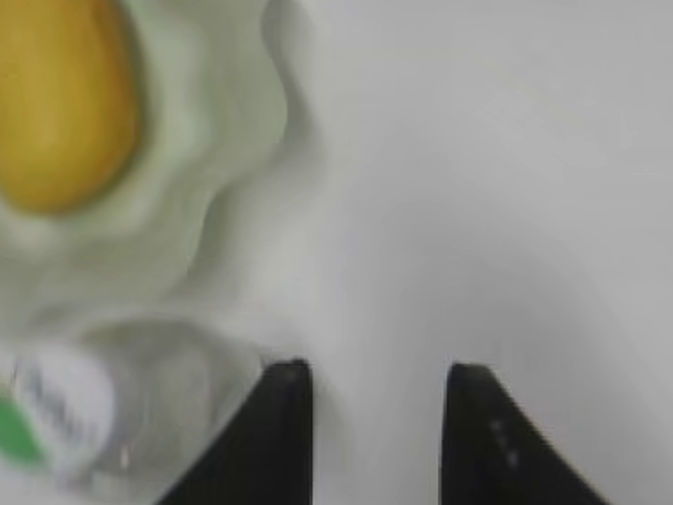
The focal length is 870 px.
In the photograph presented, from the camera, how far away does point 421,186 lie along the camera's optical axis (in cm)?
36.3

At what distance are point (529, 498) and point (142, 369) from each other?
0.424 feet

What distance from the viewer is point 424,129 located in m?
0.37

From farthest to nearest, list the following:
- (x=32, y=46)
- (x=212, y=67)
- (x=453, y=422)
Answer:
(x=212, y=67)
(x=32, y=46)
(x=453, y=422)

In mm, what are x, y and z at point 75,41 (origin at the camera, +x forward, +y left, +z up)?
(329, 99, 80)

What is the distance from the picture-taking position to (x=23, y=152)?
330 millimetres

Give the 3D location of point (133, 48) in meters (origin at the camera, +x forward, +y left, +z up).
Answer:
(0.378, 0.089, 0.089)

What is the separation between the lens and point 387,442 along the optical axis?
0.35 metres

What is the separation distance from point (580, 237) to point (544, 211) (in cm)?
1.8

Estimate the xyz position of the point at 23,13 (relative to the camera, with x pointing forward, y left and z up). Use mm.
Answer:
(326, 117, 90)

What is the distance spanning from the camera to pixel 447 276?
1.168ft

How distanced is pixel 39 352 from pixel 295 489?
10.4 centimetres

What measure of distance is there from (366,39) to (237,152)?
92 mm

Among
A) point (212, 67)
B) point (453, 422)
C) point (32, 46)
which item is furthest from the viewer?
point (212, 67)

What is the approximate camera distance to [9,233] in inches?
14.43

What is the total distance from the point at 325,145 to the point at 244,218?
0.05 m

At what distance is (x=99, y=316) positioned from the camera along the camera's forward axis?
361 millimetres

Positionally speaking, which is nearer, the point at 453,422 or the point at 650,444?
the point at 453,422

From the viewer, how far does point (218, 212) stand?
0.37m

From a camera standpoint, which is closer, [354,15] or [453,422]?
[453,422]

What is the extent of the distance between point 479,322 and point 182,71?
0.17 m

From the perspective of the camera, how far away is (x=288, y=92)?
0.37 m
